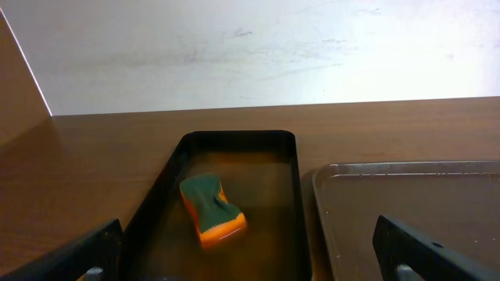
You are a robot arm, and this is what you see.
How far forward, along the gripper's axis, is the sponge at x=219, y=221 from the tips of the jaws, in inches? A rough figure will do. Approx. 6 in.
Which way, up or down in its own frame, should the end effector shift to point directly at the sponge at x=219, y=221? In the tool frame, pointing straight at the sponge at x=219, y=221 requires the gripper to move down.
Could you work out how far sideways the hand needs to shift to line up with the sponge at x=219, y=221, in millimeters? 34 mm left to line up with the sponge at x=219, y=221.
